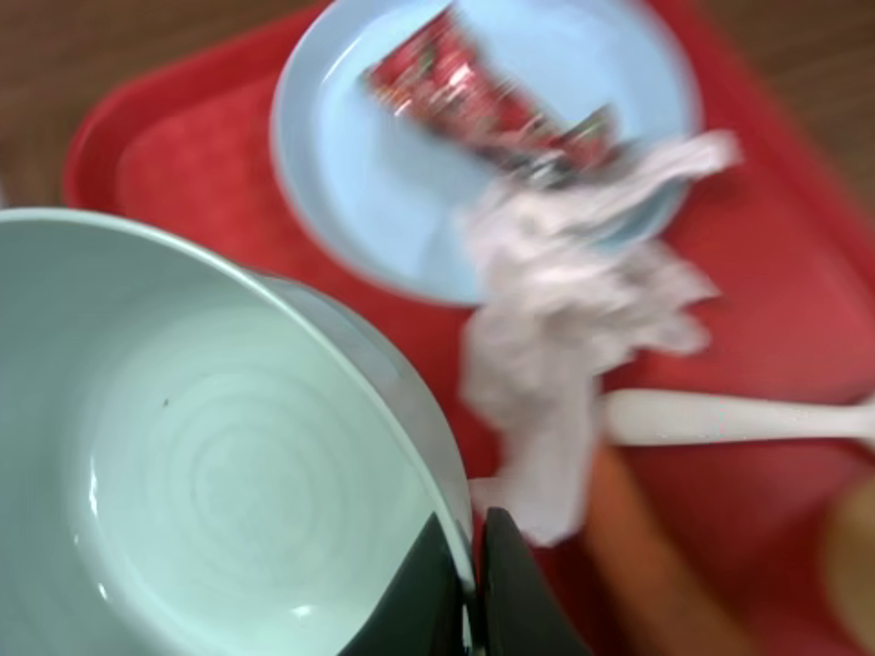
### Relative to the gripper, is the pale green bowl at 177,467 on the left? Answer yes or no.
Yes.

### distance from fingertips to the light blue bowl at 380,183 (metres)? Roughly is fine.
0.20 m.

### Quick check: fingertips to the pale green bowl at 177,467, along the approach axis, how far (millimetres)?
29 mm forward.

